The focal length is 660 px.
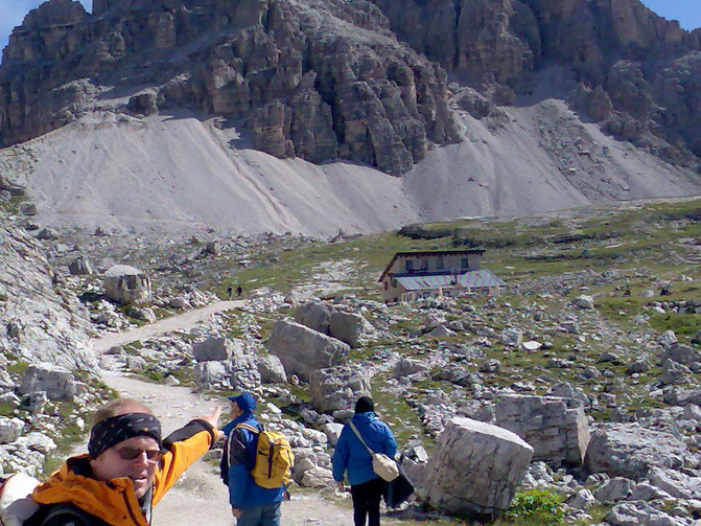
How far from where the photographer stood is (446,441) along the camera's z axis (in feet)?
41.8

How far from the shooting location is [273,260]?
78.5 meters

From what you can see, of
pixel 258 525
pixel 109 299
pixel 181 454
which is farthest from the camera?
pixel 109 299

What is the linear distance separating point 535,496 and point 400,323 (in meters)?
22.8

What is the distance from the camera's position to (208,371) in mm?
21836

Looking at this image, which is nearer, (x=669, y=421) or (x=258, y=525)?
(x=258, y=525)

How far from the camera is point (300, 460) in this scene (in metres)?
14.3

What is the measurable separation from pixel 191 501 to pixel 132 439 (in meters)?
9.40

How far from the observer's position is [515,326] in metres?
35.9

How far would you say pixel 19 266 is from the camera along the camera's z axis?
2325cm

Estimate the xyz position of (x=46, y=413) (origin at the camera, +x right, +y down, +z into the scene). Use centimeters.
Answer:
(-720, 357, 1496)

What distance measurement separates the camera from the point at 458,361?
28.8 metres

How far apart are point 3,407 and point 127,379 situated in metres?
7.32

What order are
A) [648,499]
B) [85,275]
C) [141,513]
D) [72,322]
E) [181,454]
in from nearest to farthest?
[141,513]
[181,454]
[648,499]
[72,322]
[85,275]

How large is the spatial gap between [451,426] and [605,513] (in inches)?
132

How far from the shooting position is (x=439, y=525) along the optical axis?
38.1ft

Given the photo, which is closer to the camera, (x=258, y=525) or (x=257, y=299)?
(x=258, y=525)

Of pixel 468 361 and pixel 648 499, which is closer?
pixel 648 499

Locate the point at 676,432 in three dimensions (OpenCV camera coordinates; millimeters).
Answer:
(9129, 4817, 19673)

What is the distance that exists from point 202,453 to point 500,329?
31.8 m

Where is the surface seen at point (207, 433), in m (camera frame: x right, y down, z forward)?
(-1.05, 1.25, 4.73)

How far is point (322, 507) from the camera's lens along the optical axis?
12136mm

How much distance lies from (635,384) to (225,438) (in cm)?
2213
